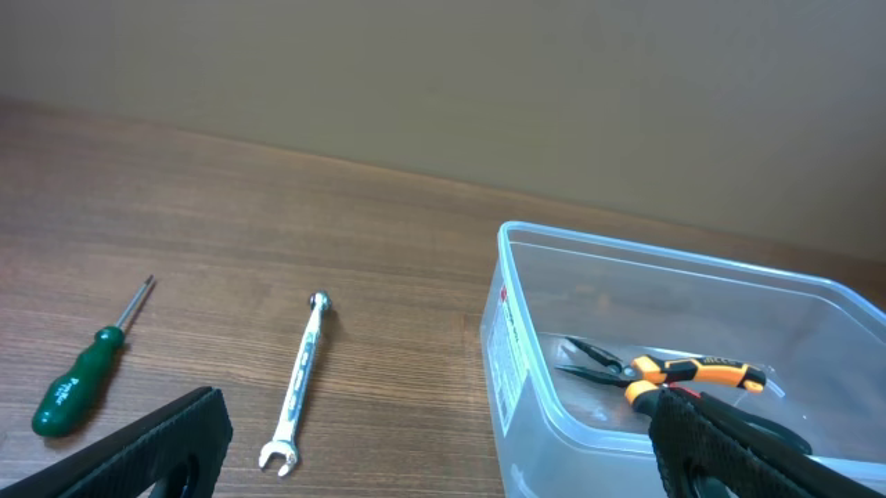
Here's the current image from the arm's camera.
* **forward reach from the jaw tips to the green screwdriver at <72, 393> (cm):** 11
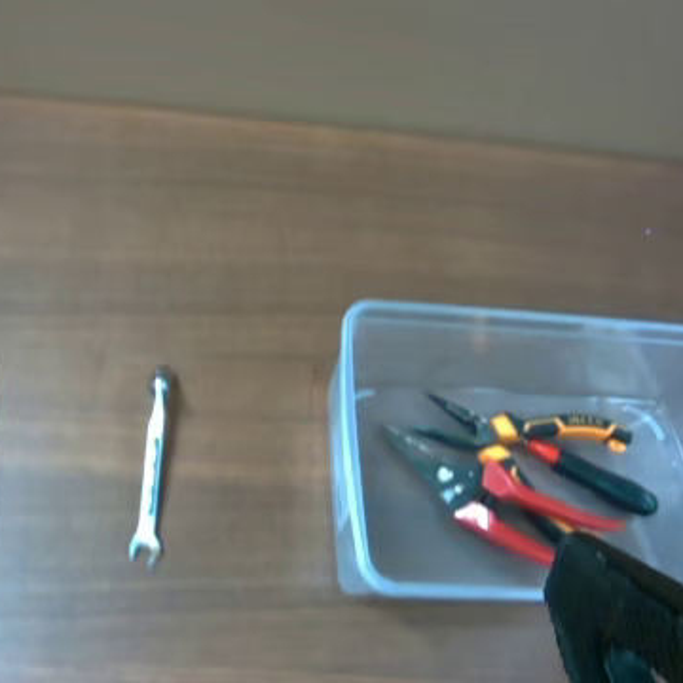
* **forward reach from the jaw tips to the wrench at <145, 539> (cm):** 24
